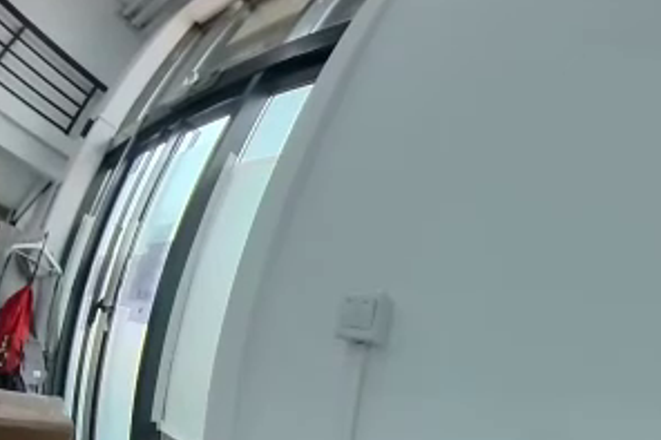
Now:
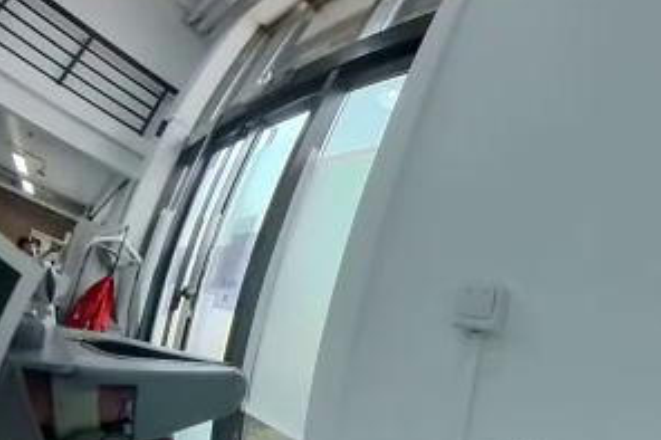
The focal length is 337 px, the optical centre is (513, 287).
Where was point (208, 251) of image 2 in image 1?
[125, 260]
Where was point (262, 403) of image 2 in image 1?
[174, 419]
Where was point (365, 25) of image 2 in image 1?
[294, 28]
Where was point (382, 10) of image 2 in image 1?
[313, 13]
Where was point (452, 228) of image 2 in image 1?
[342, 238]
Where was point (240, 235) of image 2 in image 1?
[155, 244]
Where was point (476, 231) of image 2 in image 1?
[365, 240]
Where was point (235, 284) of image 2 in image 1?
[149, 296]
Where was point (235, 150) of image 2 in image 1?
[156, 154]
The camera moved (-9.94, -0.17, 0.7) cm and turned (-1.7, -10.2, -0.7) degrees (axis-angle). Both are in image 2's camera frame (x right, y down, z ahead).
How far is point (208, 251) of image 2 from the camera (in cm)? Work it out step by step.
Same point in image 1: (125, 260)
Lens distortion: too large to triangulate
Depth ≈ 170.7 cm
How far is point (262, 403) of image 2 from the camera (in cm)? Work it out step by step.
Same point in image 1: (174, 419)
Lens distortion: too large to triangulate
Depth ≈ 120.9 cm
